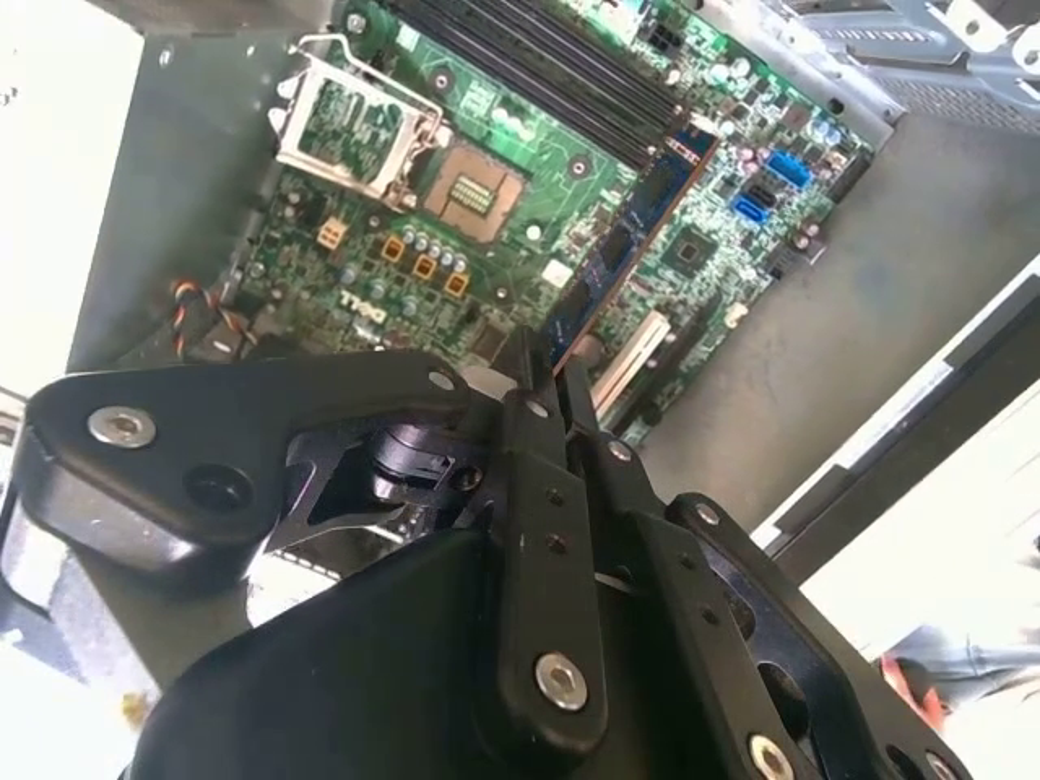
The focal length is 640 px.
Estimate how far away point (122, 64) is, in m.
0.16
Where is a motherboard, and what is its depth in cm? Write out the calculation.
Pixel: (467, 138)
Edge pixels: (285, 118), (800, 262)
Size in the image = sqrt((800 - 285)^2 + (262 - 118)^2) = 535 px
Physical size ≈ 25.5 cm
Depth = focal length * physical size / size in the image = 640 * 25.5 / 535 = 30.5 cm
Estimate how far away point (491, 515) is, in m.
0.10
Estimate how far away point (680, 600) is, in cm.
8.1
